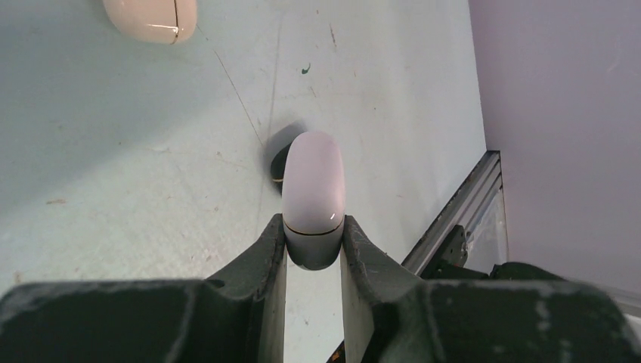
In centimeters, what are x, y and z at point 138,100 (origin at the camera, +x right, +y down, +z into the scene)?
(-10.2, -4.5, 17.9)

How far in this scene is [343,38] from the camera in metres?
0.29

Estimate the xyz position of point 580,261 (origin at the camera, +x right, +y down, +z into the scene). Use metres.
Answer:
(0.500, 0.153, 0.624)

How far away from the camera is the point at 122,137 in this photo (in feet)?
0.57

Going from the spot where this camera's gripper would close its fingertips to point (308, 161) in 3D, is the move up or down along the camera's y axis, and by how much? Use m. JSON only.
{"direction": "up", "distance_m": 0.025}

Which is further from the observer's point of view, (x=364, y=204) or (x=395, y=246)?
(x=395, y=246)

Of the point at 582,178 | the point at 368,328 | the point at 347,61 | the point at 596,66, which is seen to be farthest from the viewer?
the point at 582,178

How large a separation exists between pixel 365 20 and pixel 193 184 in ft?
0.75

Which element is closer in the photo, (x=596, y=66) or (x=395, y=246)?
(x=395, y=246)

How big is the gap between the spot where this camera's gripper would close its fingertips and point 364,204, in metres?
0.19

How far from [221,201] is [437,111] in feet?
1.07

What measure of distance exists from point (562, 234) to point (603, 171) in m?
0.15

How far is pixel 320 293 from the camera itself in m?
0.29

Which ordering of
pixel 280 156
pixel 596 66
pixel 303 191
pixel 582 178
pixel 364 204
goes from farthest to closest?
1. pixel 582 178
2. pixel 596 66
3. pixel 364 204
4. pixel 280 156
5. pixel 303 191

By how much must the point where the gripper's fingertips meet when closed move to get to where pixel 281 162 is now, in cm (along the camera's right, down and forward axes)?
(-2.8, -3.2, 8.7)

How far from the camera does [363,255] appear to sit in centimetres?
9.5

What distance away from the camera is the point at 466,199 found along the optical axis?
52.4 centimetres

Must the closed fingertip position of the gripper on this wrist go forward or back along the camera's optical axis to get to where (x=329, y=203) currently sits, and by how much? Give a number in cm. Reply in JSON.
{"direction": "back", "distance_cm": 3.8}

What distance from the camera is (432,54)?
414 millimetres

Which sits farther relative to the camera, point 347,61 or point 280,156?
point 347,61

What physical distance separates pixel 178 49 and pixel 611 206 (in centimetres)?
68.4

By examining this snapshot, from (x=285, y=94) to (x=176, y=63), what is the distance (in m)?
0.08

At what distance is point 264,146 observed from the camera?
241mm

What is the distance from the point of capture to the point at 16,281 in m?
0.15

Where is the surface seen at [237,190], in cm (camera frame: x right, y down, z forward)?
(-6.0, 0.6, 22.7)

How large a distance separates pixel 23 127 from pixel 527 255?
81.0 cm

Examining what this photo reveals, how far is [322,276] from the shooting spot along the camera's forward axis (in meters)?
0.30
